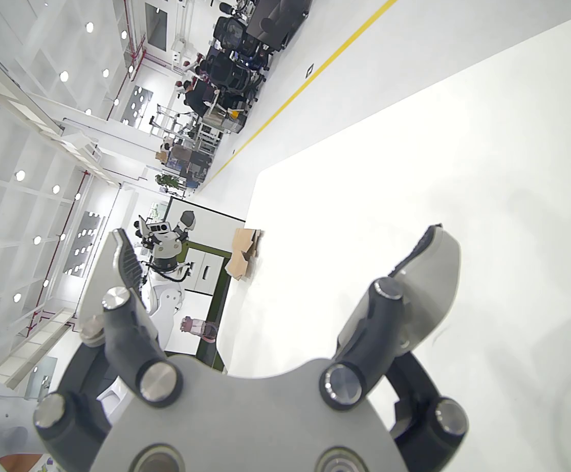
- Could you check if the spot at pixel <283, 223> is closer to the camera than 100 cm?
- yes
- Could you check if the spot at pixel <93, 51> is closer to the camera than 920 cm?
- yes
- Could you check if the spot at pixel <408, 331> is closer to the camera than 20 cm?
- yes
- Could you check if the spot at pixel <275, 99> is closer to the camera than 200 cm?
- no
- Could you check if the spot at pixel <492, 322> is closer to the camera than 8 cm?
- no
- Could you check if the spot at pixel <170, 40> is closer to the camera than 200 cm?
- no
